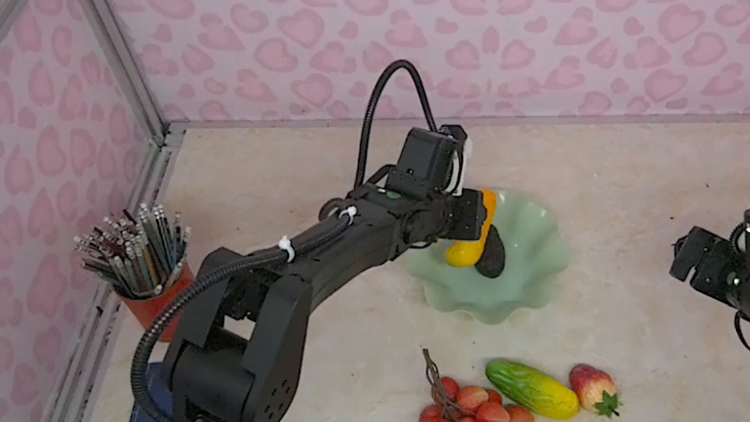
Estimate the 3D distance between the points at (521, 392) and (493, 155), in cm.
44.2
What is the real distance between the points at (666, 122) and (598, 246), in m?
0.32
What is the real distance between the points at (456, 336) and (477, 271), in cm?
9.8
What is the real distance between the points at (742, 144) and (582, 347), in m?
0.51
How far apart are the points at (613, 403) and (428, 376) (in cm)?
23.5
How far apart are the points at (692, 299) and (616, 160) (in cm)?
27.6
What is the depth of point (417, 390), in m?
0.92
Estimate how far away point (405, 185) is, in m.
0.79
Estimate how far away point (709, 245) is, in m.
0.81
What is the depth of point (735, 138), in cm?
121.5
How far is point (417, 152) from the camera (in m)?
0.79
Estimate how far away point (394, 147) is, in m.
0.79
